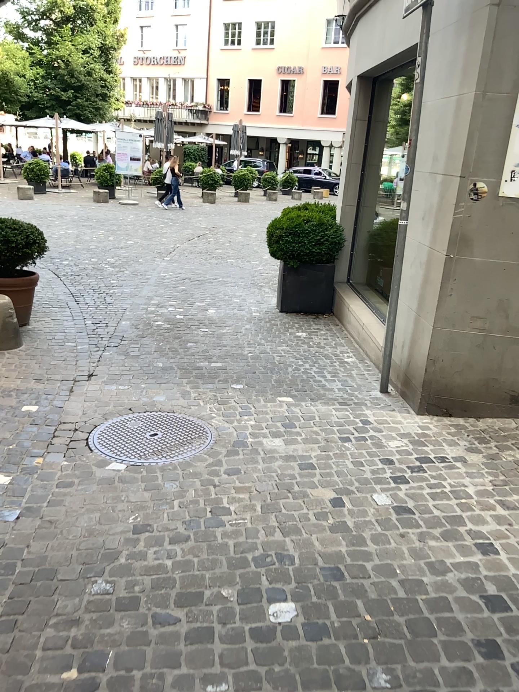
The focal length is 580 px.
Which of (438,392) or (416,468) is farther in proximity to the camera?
(438,392)

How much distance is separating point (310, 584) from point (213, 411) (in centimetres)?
174

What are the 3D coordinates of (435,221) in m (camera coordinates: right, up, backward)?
(1.14, 0.75, -3.73)

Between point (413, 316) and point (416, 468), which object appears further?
point (413, 316)

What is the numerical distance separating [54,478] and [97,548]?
649 mm

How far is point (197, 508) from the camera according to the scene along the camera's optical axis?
2.64 meters

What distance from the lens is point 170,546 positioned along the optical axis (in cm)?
236

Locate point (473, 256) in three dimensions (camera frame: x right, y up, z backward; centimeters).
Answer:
(132, 50, -356)

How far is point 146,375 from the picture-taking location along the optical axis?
14.2 ft

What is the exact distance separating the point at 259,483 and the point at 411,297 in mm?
1800

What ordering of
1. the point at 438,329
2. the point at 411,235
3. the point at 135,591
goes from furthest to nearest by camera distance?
the point at 411,235, the point at 438,329, the point at 135,591

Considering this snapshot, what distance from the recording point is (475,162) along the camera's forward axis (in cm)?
340

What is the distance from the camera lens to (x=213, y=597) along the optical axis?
2074mm

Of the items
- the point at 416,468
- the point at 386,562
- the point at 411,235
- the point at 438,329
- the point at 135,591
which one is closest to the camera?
the point at 135,591

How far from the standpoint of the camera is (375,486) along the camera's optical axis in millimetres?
2857

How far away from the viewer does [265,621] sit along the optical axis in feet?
6.46

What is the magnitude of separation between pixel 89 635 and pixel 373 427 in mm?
2143

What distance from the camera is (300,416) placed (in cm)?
372

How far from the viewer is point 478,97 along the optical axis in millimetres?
3307

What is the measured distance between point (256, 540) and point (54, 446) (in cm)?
137

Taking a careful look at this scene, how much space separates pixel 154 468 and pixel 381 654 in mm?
1515

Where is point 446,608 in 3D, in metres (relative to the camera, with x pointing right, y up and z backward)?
(0.67, -0.96, -2.05)

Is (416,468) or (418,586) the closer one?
(418,586)
